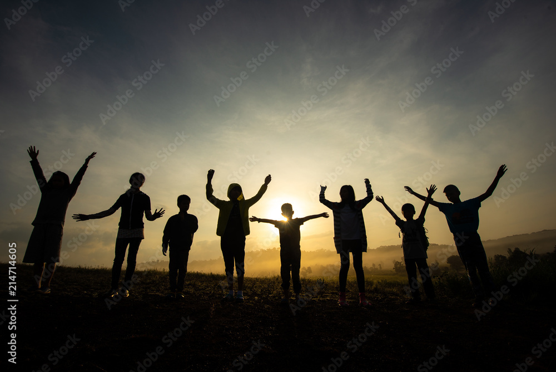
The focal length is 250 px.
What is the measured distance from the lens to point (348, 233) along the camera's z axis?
18.8ft

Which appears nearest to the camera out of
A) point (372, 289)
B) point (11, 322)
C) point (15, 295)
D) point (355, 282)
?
point (11, 322)

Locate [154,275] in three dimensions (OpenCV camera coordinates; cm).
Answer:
(-460, 334, 952)

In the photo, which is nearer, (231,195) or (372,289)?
(231,195)

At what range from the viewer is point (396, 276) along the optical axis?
48.9 ft

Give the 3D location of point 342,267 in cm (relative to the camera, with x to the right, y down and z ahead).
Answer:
(143, 180, 566)

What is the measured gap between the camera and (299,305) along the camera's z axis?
17.6 ft

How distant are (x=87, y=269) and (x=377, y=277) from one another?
46.5 ft

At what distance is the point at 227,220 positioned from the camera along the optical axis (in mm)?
5855

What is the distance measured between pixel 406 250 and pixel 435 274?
2107 mm

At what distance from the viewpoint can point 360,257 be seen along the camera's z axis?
18.3 feet

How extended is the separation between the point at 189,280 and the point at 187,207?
3678mm

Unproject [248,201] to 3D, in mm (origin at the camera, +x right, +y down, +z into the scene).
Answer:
(-716, 368, 6137)

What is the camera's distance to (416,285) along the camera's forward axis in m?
5.81

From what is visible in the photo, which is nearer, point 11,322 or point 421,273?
point 11,322

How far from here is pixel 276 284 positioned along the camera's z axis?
864 centimetres

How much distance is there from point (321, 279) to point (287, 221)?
17.8ft

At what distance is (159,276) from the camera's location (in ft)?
30.7

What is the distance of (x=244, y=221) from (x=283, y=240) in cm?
100

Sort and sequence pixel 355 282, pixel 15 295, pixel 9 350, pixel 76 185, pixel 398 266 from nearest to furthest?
pixel 9 350, pixel 15 295, pixel 76 185, pixel 355 282, pixel 398 266

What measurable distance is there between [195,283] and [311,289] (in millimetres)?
3760

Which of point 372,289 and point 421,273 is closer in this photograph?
point 421,273

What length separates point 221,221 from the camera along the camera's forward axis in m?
5.93
